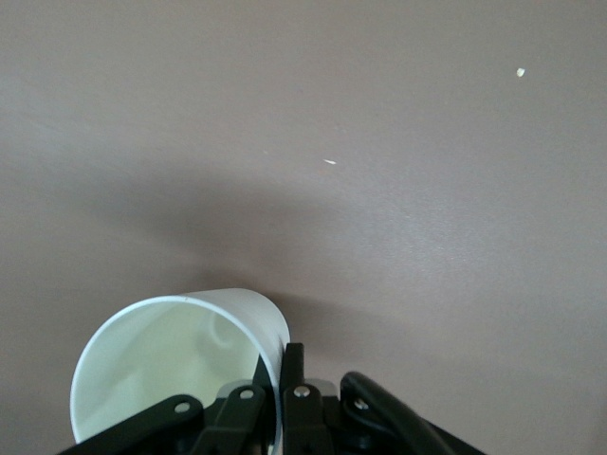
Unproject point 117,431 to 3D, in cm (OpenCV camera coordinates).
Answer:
(-5.1, 5.5, 9.8)

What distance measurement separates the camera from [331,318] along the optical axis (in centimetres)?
21.9

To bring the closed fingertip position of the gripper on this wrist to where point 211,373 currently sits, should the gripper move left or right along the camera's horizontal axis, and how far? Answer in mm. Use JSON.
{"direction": "left", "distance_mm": 39}

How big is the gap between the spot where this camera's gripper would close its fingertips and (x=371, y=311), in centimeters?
7.5

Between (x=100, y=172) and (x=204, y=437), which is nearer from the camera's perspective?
(x=204, y=437)

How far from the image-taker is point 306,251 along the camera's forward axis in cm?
21.8

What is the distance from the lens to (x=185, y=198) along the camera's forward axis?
0.218 meters

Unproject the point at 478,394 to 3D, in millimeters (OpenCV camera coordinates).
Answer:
(104, 100, 220)

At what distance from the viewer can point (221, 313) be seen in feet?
0.405

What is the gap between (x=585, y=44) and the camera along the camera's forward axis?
215 mm

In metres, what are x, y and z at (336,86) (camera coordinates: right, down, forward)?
(0.018, -0.084, 0.216)

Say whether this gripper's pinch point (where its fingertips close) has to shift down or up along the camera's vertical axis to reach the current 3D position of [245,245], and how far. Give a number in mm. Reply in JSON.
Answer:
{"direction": "up", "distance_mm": 50}

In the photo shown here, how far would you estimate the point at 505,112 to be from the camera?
216 mm

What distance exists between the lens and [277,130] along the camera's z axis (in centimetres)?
21.7

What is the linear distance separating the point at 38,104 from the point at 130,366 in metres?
0.173

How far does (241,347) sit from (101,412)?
3.14 inches

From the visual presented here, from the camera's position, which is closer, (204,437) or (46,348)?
(204,437)

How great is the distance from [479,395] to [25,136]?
1.032 feet

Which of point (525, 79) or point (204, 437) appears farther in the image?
point (525, 79)

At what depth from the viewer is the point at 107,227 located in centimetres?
21.9

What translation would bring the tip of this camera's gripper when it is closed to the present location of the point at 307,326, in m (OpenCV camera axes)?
(0.012, -0.001, 0.056)

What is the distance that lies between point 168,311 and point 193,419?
7.4 centimetres

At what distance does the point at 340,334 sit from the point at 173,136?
6.09 inches

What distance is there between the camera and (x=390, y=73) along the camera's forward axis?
0.708 ft

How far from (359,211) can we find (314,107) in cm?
6.7
